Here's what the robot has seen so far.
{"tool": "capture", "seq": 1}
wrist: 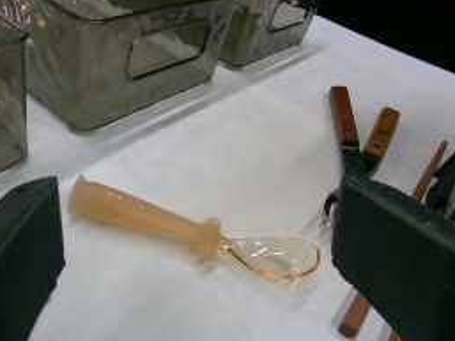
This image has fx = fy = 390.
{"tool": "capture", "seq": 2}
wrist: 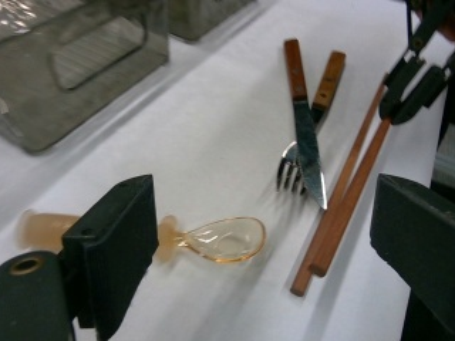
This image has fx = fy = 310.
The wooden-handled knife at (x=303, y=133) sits 8.9 inches from the camera.
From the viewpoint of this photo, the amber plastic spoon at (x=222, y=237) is 7.1 inches away.
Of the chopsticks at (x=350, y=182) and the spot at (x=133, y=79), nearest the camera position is the chopsticks at (x=350, y=182).
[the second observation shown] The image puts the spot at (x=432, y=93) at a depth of 7.2 inches.
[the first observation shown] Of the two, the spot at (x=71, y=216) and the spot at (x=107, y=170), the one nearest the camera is the spot at (x=71, y=216).
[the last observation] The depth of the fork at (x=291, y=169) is 8.4 inches.
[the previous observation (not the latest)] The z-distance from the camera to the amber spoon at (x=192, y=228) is 7.7 inches.
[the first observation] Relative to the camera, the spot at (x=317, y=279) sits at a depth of 8.2 inches.
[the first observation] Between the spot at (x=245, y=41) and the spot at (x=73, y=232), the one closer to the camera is the spot at (x=73, y=232).
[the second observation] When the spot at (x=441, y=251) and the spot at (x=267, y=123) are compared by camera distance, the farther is the spot at (x=267, y=123).
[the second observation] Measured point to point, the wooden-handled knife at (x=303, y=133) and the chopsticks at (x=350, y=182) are 1.9 inches apart.
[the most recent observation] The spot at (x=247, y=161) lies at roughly 8.6 inches from the camera.
